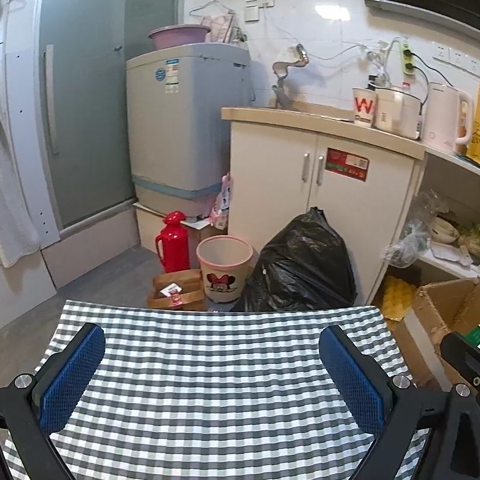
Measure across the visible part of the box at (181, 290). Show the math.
Physical size ≈ 17.2 cm
Edges: (153, 290), (203, 290)
Apparent size = 203 - 153 = 50 px
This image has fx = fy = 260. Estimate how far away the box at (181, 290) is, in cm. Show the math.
Depth = focal length · physical size / apparent size = 260 · 17.2 / 50 = 89.4 cm
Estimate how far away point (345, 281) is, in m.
0.778
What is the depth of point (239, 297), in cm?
102.3
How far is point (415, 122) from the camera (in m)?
0.570
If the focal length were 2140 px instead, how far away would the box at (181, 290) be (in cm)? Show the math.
Depth = focal length · physical size / apparent size = 2140 · 17.2 / 50 = 736.2 cm
